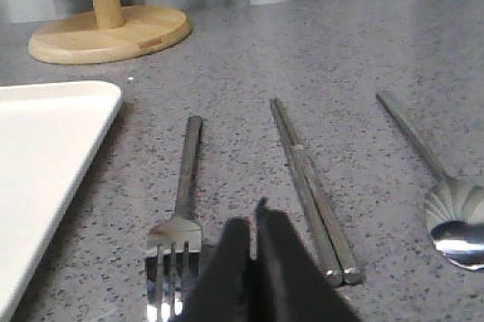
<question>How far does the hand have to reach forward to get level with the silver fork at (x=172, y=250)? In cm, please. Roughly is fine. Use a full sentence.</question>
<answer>The fingertips would draw level with the silver fork at (x=172, y=250) after a forward move of 12 centimetres.</answer>
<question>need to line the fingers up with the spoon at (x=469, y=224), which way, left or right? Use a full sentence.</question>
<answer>The side of the gripper that the spoon at (x=469, y=224) is on is the right.</answer>
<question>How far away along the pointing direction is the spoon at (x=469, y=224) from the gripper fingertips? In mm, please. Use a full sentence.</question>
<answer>The approach-axis offset between the TCP and the spoon at (x=469, y=224) is 131 millimetres.</answer>
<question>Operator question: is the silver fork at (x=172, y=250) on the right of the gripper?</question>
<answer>No.</answer>
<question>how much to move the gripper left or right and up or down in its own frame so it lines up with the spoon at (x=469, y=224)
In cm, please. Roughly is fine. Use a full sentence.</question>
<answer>Aligning the claw with the spoon at (x=469, y=224) in the gripper's own frame takes 9 centimetres right and 8 centimetres down.</answer>
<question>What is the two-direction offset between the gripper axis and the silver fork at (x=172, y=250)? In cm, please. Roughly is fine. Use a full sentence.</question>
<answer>The sideways and vertical offset from the gripper's axis to the silver fork at (x=172, y=250) is 3 centimetres left and 8 centimetres down.</answer>
